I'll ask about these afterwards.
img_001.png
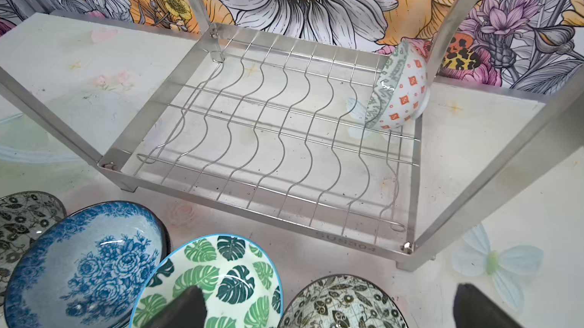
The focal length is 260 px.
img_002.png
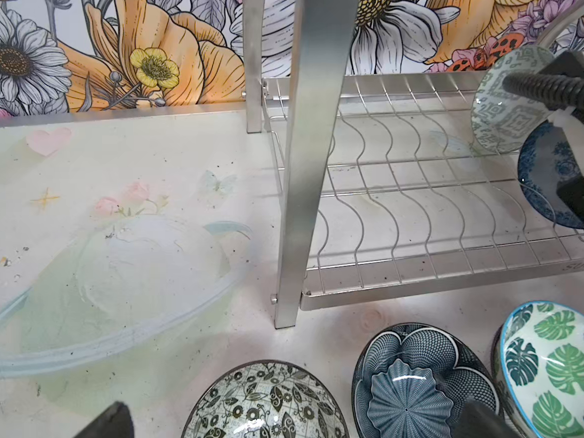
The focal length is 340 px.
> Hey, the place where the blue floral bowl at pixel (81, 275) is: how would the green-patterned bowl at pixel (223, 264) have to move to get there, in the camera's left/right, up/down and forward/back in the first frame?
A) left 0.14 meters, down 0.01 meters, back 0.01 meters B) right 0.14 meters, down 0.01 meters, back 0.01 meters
A)
